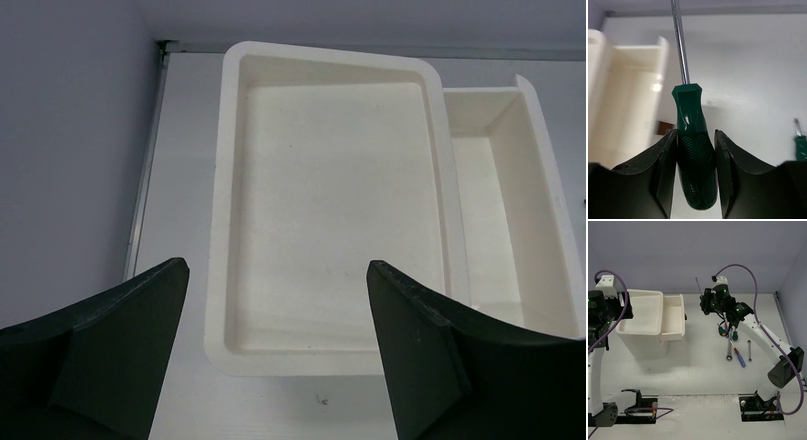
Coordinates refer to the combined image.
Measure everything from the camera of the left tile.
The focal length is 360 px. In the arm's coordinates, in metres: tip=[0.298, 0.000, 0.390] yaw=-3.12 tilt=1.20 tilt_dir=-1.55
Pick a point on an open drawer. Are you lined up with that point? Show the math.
Open drawer: at (499, 202)
Where the gripper would land if it went straight down: (284, 301)
Gap right in the picture ≈ 0.226 m
Gap up in the picture ≈ 0.112 m
Picture right, in the arm's axes = (cos(yaw), sin(yaw)) = (cos(-3.12), sin(-3.12)) = (-1.000, -0.022)
Picture up, in the arm's axes = (-sin(yaw), cos(yaw)) = (0.022, -1.000)
Move = gap right * picture right + gap up * picture up = 0.226 * (-1.000, -0.022) + 0.112 * (0.022, -1.000) = (-0.224, -0.117) m
Target = tip + move = (0.298, 0.000) + (-0.224, -0.117) = (0.074, -0.117) m
Distance to move = sqrt((-0.224)^2 + (-0.117)^2) = 0.253 m
Lined up (within 0.02 m)? 0.253 >= 0.02, so no
